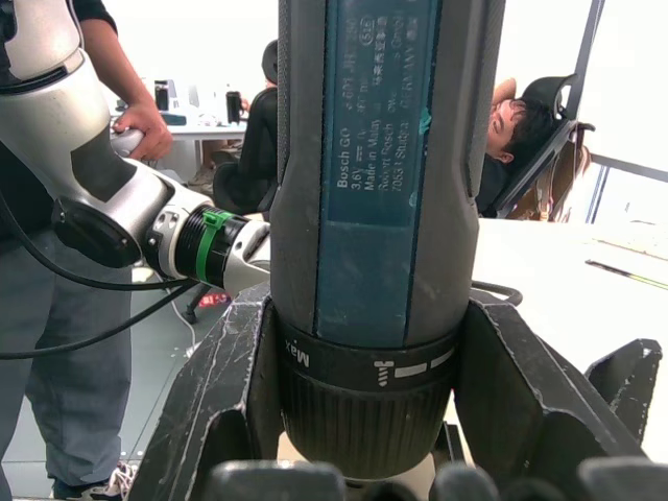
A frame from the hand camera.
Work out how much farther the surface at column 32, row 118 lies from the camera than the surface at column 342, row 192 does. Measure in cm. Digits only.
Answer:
16.6
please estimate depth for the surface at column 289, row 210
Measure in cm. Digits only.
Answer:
6.8
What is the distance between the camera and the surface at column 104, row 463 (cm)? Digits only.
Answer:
79.9
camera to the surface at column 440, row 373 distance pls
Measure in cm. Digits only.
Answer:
7.6
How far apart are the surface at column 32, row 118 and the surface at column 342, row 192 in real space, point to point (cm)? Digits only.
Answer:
24.9
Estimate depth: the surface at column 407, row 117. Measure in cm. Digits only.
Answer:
6.0
